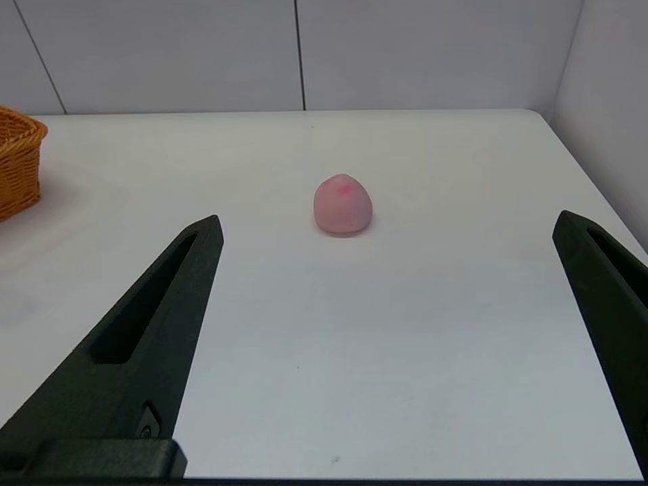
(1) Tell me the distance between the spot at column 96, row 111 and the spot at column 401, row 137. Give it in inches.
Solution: approx. 19.4 inches
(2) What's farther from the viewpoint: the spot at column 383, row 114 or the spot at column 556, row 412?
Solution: the spot at column 383, row 114
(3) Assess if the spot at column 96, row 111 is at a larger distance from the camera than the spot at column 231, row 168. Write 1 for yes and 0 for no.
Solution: 1
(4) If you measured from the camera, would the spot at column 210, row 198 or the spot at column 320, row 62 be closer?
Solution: the spot at column 210, row 198
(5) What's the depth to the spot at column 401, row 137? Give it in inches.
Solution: approx. 23.6 inches
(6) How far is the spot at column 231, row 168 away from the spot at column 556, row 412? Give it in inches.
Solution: approx. 17.2 inches
